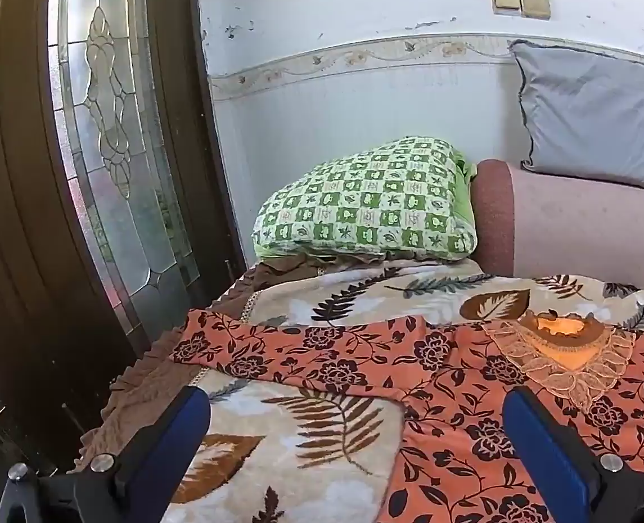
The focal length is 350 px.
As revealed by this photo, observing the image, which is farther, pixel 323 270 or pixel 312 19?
pixel 312 19

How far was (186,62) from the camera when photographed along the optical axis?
0.92 metres

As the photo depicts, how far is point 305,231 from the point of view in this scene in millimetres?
769

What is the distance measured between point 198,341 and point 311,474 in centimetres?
35.0

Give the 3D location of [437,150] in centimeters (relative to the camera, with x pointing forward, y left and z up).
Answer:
(80.2, -28.3, 28.1)

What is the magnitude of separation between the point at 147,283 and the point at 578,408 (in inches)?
41.08

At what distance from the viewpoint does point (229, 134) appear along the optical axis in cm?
118.9

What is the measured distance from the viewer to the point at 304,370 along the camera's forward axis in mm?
503

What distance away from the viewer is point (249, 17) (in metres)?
0.96

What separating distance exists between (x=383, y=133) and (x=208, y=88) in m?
0.60

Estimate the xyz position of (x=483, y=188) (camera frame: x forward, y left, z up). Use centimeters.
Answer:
(76.4, -38.7, 18.5)

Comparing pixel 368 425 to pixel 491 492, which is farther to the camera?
pixel 368 425

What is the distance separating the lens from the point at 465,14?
729 millimetres

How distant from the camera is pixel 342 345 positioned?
1.778ft

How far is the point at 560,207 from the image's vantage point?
638mm

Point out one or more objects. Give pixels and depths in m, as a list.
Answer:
- pink bolster [603, 235]: 0.583 m
- green checked pillow [373, 201]: 0.730 m
- grey pillow [609, 117]: 0.580 m
- leaf-patterned blanket [277, 465]: 0.356 m

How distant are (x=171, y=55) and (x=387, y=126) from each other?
71.0 cm

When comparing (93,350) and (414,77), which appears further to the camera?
(414,77)
